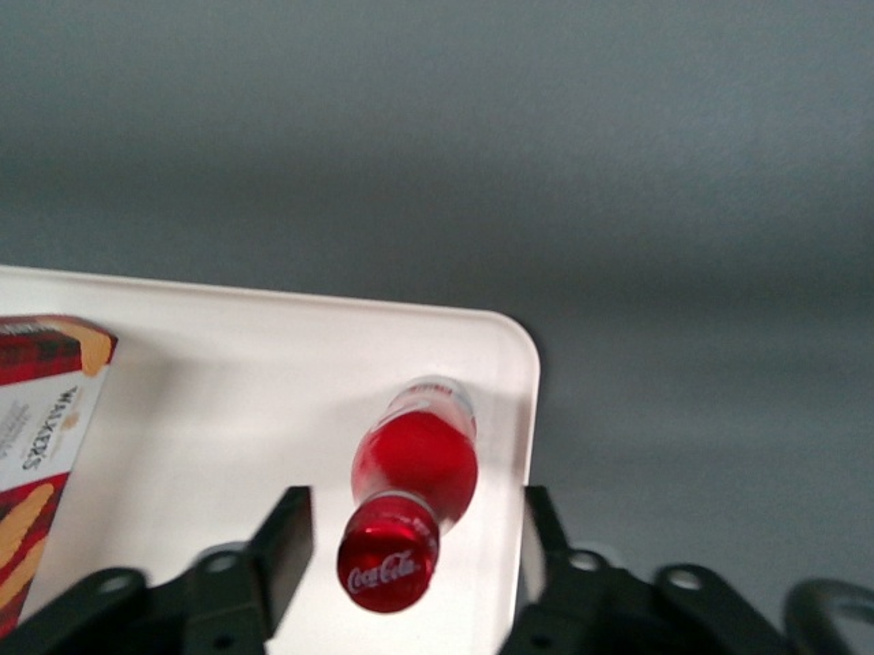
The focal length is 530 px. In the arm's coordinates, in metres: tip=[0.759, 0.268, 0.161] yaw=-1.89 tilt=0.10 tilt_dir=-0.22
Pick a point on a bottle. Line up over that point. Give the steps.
Bottle: at (411, 478)
Where the gripper would land: (410, 508)
Gap right in the image ≈ -0.002 m
Gap up in the image ≈ 0.002 m
Image right, in the arm's axes = (cos(yaw), sin(yaw)) = (cos(-1.89), sin(-1.89)) = (-0.314, -0.949)
Image up, in the arm's axes = (-sin(yaw), cos(yaw)) = (0.949, -0.314)
Move = gap right * image right + gap up * image up = -0.002 * (-0.314, -0.949) + 0.002 * (0.949, -0.314) = (0.003, 0.001) m
Target = tip + move = (0.759, 0.268) + (0.003, 0.001) = (0.762, 0.269) m
Length of the move = sqrt(0.003^2 + 0.001^2) = 0.003 m
Lined up before moving (within 0.02 m)? 0.003 < 0.02, so yes
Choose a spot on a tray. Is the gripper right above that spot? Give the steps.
Tray: at (246, 395)
Where the gripper would land: (410, 508)
Gap right in the image ≈ -0.112 m
Gap up in the image ≈ 0.011 m
Image right, in the arm's axes = (cos(yaw), sin(yaw)) = (cos(-1.89), sin(-1.89)) = (-0.314, -0.949)
Image up, in the arm's axes = (-sin(yaw), cos(yaw)) = (0.949, -0.314)
Move = gap right * image right + gap up * image up = -0.112 * (-0.314, -0.949) + 0.011 * (0.949, -0.314) = (0.046, 0.103) m
Target = tip + move = (0.759, 0.268) + (0.046, 0.103) = (0.805, 0.371) m
Length of the move = sqrt(0.046^2 + 0.103^2) = 0.113 m
Lined up (within 0.02 m)? 0.113 >= 0.02, so no
